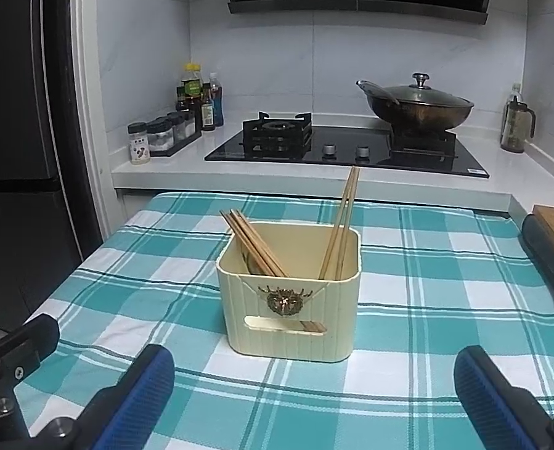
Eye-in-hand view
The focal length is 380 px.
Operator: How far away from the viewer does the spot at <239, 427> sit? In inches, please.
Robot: From the viewpoint of this photo, the spot at <239, 427> is 14.2 inches away.
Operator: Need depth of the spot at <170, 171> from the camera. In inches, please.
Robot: Looking through the camera, the spot at <170, 171> is about 37.5 inches away.
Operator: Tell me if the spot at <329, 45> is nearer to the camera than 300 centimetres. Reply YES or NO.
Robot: YES.
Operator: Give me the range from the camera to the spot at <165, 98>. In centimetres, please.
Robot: Seen from the camera, the spot at <165, 98> lies at a depth of 122.2 centimetres.
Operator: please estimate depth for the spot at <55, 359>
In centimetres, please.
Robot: The camera is separated from the spot at <55, 359> by 44.2 centimetres.
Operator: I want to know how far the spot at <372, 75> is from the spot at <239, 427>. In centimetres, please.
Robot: The distance from the spot at <372, 75> to the spot at <239, 427> is 123.5 centimetres.
